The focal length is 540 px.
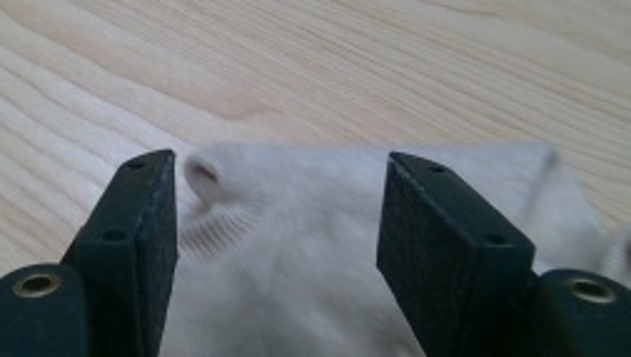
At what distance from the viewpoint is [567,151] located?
195 mm

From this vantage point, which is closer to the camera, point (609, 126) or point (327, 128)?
point (327, 128)

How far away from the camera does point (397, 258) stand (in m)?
0.100

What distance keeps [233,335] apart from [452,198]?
0.216 ft

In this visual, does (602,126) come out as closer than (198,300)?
No

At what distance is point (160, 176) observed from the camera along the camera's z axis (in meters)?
0.092

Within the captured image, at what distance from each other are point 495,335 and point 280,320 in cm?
6.6

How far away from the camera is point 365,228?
0.149 metres

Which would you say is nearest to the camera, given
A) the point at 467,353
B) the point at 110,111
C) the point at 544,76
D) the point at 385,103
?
the point at 467,353

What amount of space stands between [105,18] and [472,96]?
5.32 inches

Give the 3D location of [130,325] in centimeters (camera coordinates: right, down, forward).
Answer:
(-2.6, 2.1, 7.3)

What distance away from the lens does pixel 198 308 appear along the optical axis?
0.404ft

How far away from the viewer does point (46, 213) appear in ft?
0.472

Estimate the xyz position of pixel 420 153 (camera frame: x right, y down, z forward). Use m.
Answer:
(0.033, -0.008, 0.181)

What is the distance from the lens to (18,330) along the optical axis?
5.7cm

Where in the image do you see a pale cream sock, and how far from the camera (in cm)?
[332,290], 12.8 cm

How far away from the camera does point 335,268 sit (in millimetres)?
132

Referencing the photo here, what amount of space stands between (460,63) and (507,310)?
0.146 m
